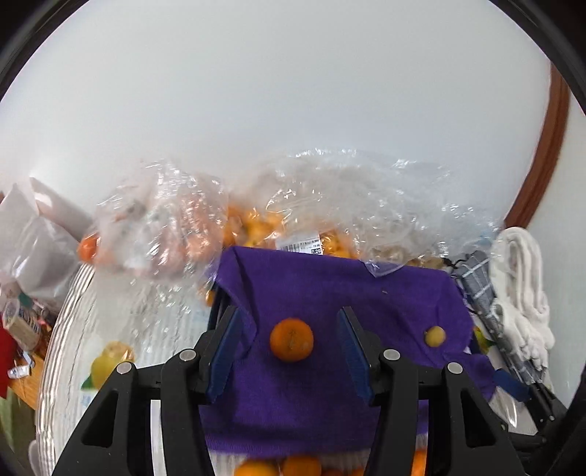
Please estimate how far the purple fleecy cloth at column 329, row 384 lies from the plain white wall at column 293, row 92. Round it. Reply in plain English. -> A straight line from the purple fleecy cloth at column 329, row 384 to the plain white wall at column 293, row 92 would be 33 centimetres long.
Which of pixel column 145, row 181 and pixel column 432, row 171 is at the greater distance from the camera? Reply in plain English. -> Between pixel column 432, row 171 and pixel column 145, row 181, the one that lies farther from the camera is pixel column 432, row 171.
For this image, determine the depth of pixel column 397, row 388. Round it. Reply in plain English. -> Pixel column 397, row 388 has a depth from the camera of 6 centimetres.
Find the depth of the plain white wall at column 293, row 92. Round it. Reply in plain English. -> In this image, the depth of the plain white wall at column 293, row 92 is roughly 23 centimetres.
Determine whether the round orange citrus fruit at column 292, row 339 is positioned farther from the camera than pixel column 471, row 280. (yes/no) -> no
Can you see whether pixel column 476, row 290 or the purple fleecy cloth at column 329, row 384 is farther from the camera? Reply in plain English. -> Comparing the purple fleecy cloth at column 329, row 384 and pixel column 476, row 290, the more distant object is pixel column 476, row 290.
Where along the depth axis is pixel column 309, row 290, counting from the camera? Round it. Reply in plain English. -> In camera coordinates, pixel column 309, row 290 has a depth of 26 centimetres.
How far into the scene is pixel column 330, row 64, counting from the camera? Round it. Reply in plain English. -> The camera is separated from pixel column 330, row 64 by 21 centimetres.
